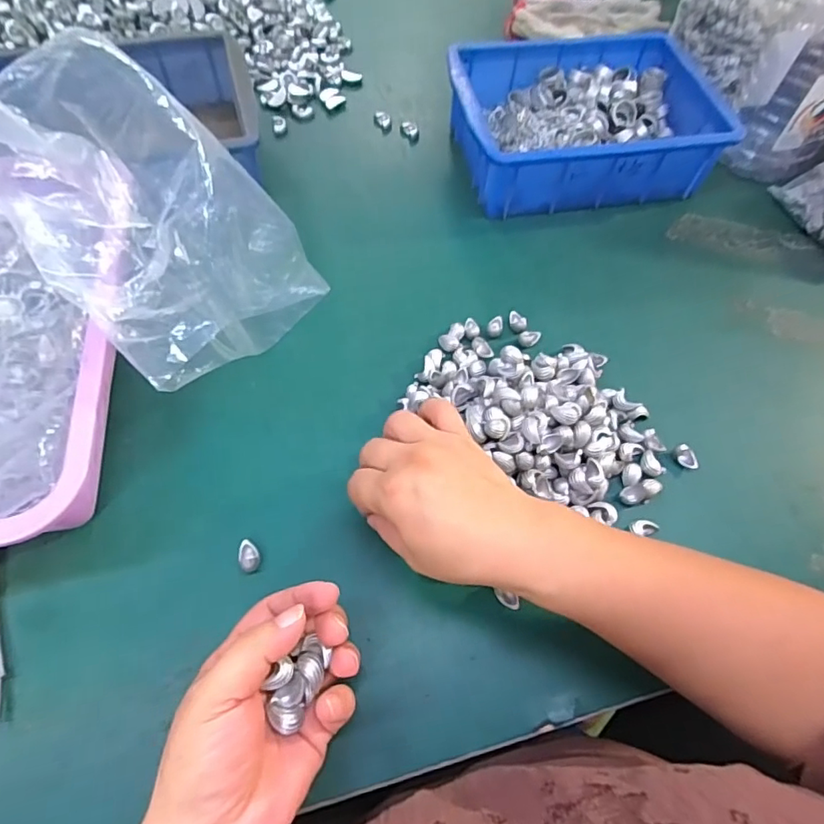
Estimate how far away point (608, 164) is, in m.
0.487
